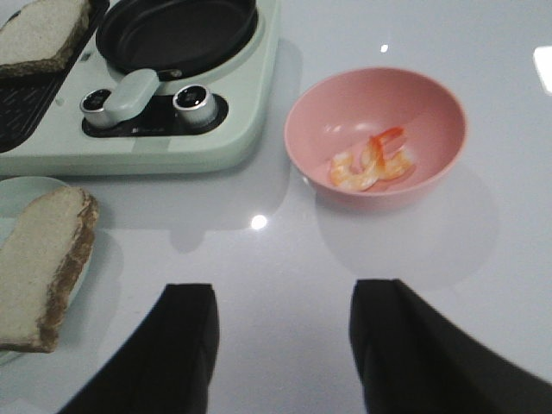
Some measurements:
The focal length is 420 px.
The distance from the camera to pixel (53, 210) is 35 cm.
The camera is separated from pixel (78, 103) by 40 cm.
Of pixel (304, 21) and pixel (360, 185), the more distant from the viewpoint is pixel (304, 21).
